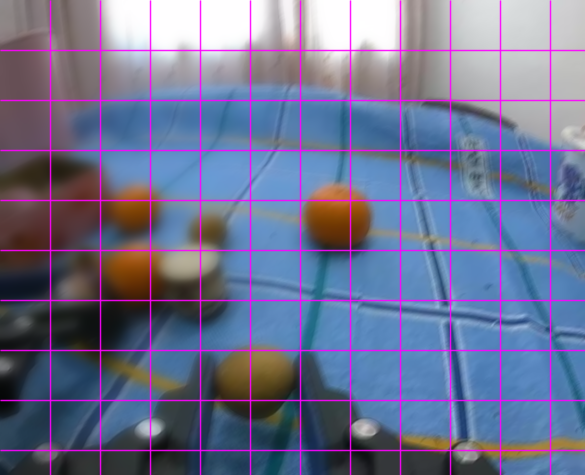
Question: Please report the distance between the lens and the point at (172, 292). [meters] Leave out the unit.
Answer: 0.165

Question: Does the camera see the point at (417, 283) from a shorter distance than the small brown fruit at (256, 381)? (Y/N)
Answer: N.

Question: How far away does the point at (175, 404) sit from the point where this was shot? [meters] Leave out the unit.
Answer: 0.086

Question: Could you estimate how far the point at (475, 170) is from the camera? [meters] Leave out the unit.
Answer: 0.351

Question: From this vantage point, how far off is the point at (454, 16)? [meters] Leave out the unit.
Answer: 1.869

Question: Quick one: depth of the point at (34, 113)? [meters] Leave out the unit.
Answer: 0.378

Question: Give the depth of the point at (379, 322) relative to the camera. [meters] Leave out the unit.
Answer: 0.174

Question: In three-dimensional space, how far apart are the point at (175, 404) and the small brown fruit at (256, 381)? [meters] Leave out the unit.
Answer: 0.028

